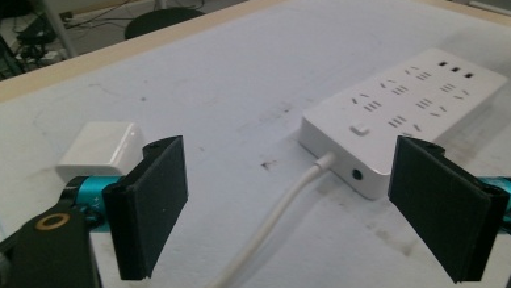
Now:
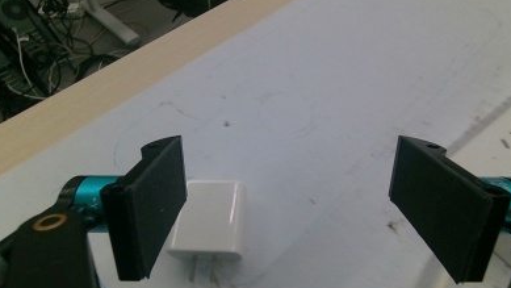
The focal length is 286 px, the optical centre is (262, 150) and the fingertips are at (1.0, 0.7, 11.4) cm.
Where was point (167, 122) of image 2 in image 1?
[92, 97]
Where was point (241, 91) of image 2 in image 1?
[162, 78]
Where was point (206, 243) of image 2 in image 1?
[90, 160]
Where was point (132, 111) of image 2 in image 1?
[63, 90]
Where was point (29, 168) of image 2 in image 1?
out of view
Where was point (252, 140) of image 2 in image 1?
[162, 109]
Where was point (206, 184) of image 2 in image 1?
[104, 126]
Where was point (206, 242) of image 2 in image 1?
[90, 159]
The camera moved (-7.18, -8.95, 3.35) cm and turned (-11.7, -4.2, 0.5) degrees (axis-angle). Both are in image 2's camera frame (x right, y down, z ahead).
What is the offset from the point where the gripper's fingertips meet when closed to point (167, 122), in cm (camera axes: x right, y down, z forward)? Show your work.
Match in image 1: (92, 97)
Lens distortion: small
Corrected for the turn = (92, 97) rotated by (11.7, 4.2, -0.5) degrees = (110, 38)
Disparity in y = 38 - 122 = -84 px
Pixels from centre = 38 - 150 = -112 px
Depth = (focal length × move down - pixels from centre × move ahead) / disparity = (286 × (-8.95) - (-112) × 3.35) / (-84) = (-2559.7 - (-375.2)) / (-84) = -2184.5 / (-84) = 26.0 cm
Right of the camera = (x - centre x) × depth / focal length = (167 - 262) × 26.0 / 286 = -8.6 cm
Down from the camera = (y - centre y) × depth / focal length = (122 - 150) × 26.0 / 286 = -2.5 cm
From the fingertips = (right, down, depth) - fingertips = (-8.6, -2.5, 26.0) - (1.0, 0.7, 11.4) = (-9.6, -3.2, 14.6) cm
Would the fingertips close on that exact spot? no
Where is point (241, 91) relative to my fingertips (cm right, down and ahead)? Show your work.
Match in image 1: (162, 78)
Lens distortion: small
Corrected for the turn = (162, 78) rotated by (11.7, 4.2, -0.5) degrees = (178, 15)
Disparity in y = 15 - 91 = -76 px
Pixels from centre = 15 - 150 = -135 px
Depth = (focal length × move down - pixels from centre × move ahead) / disparity = (286 × (-8.95) - (-135) × 3.35) / (-76) = (-2559.7 - (-452.25)) / (-76) = -2107.45 / (-76) = 27.7 cm
Right of the camera = (x - centre x) × depth / focal length = (241 - 262) × 27.7 / 286 = -2.0 cm
Down from the camera = (y - centre y) × depth / focal length = (91 - 150) × 27.7 / 286 = -5.7 cm
From the fingertips = (right, down, depth) - fingertips = (-2.0, -5.7, 27.7) - (1.0, 0.7, 11.4) = (-3.0, -6.4, 16.3) cm
Would the fingertips close on that exact spot? no
